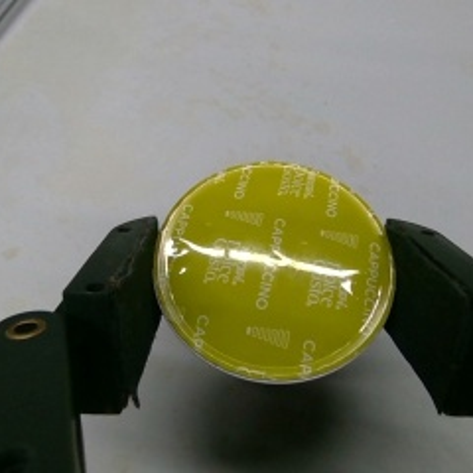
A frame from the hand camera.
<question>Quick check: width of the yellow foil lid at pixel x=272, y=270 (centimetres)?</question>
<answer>4.6 cm.</answer>
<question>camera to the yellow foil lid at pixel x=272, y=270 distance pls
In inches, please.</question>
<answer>3.2 in.</answer>
